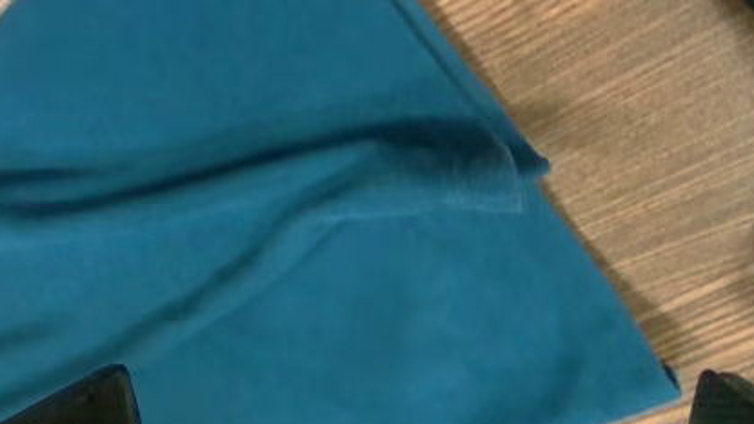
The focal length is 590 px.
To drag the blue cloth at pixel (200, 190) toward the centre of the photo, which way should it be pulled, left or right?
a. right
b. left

a

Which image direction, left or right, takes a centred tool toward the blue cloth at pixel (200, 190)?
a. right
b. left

b

